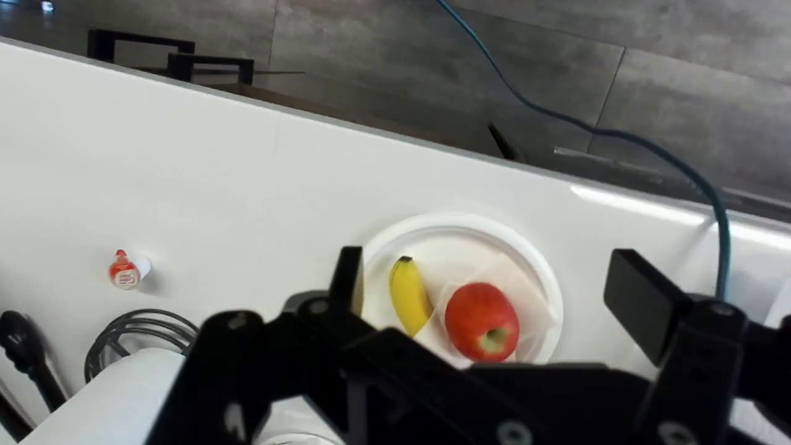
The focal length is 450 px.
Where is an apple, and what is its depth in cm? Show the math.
Pixel: (478, 319)
Edge pixels: (444, 322), (519, 322)
Size in pixels = 519 − 444 = 75 px
Real size ≈ 6.9 cm
Distance from the camera = focal length × real size ÷ size in pixels = 450 × 6.9 ÷ 75 = 41.4 cm
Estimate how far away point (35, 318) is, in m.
0.55
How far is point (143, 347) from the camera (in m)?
0.53
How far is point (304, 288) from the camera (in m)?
0.49
